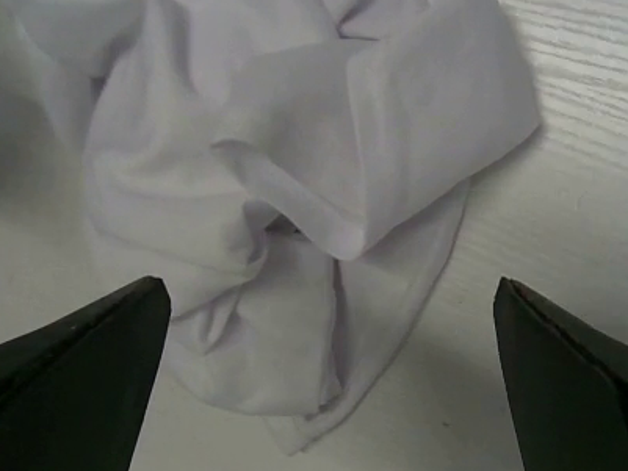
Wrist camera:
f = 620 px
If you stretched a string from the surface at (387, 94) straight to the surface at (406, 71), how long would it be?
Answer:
Approx. 1.0 centimeters
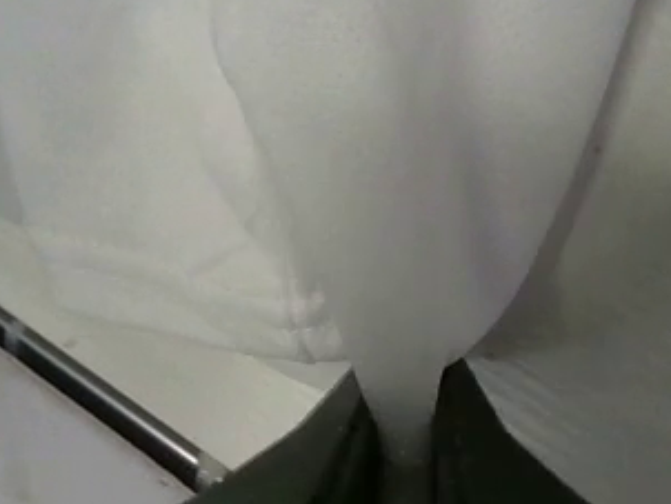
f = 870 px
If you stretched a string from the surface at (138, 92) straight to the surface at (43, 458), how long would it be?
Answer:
Approx. 16.6 centimeters
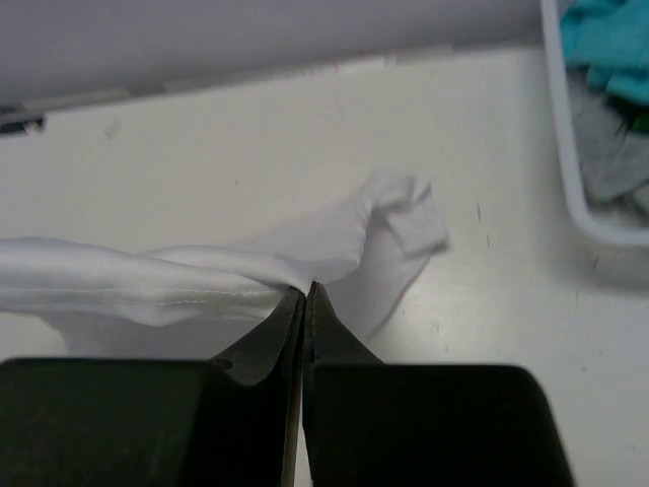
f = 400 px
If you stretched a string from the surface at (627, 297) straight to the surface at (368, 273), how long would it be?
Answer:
Approx. 26.1 centimeters
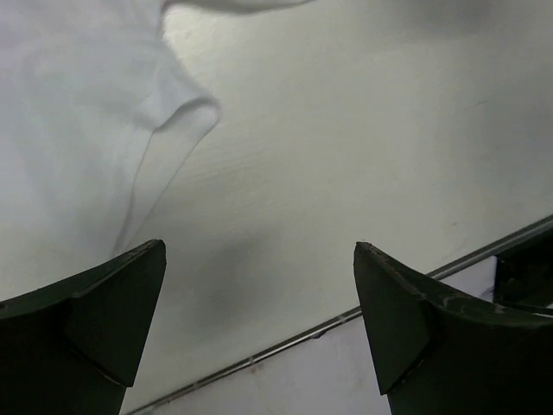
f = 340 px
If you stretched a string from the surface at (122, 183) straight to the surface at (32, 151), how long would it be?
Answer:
Approx. 5.6 centimeters
